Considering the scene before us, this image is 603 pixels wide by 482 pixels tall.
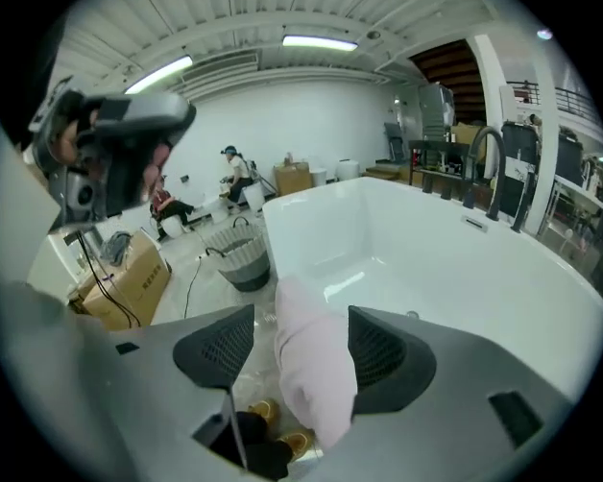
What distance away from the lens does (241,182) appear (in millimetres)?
2405

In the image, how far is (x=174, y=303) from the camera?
980mm

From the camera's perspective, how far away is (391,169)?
9.323 feet

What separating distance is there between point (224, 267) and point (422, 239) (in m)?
1.040

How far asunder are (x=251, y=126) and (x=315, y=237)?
9.854 ft

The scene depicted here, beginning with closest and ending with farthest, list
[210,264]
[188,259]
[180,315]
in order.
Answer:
[180,315] < [210,264] < [188,259]

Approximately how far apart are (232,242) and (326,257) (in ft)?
2.323

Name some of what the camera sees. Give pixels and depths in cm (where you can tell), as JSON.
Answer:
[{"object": "basket", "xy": [243, 260], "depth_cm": 78.8}, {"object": "cloth", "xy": [315, 379]}]

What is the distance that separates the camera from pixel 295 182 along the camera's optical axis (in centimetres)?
245.5

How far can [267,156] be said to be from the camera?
279.6 centimetres

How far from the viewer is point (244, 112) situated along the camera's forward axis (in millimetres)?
2241

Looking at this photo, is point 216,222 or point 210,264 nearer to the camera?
point 210,264

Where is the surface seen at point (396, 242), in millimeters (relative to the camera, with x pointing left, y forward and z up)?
(-526, 731, -9)

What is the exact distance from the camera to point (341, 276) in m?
0.860

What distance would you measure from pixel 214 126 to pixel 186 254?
8.450 feet

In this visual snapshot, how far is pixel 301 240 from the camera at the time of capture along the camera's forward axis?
0.838m

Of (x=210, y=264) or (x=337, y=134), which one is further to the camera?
(x=337, y=134)

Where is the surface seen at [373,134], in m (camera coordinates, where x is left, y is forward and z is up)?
(-1.867, 3.059, 2.746)
